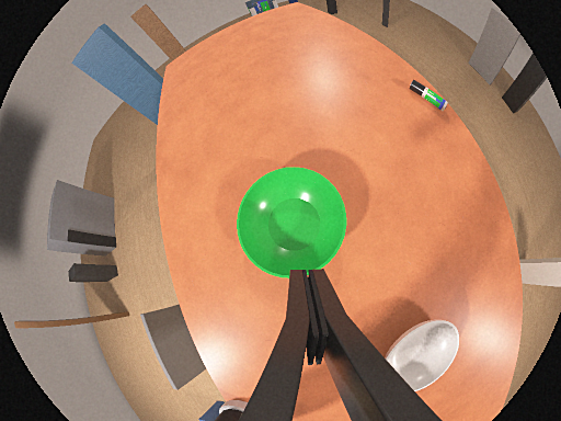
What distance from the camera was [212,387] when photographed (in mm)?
1065

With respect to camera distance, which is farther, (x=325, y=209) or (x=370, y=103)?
(x=370, y=103)

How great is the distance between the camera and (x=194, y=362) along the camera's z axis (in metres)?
0.993

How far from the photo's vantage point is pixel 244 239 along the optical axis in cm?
20.9

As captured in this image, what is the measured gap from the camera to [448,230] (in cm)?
17.1

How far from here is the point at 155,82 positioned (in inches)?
32.67

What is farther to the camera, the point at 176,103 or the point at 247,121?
the point at 176,103

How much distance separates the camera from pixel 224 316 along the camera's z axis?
226 mm

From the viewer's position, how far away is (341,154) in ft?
0.751

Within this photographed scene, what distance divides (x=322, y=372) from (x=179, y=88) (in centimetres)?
67.6

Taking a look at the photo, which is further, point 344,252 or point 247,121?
point 247,121

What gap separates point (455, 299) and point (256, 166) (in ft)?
1.120

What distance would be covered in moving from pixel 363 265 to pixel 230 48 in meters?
0.591

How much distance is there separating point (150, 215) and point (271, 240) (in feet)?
6.189

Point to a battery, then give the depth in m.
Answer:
(428,94), 0.191 m

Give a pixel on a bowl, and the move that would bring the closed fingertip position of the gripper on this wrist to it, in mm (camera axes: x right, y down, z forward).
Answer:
(290, 222), offset (1, -20, 145)

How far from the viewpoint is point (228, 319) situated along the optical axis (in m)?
0.223

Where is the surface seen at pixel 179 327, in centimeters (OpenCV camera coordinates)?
(-78.2, 90.0, 108.3)

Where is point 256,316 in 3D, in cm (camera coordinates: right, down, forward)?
(-3.1, 13.9, 21.5)
